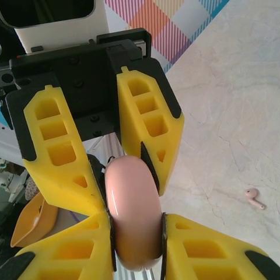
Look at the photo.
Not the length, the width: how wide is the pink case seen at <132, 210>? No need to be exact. 0.02 m.
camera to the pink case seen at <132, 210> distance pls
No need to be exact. 0.08 m.
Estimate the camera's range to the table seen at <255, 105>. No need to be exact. 0.39 m.
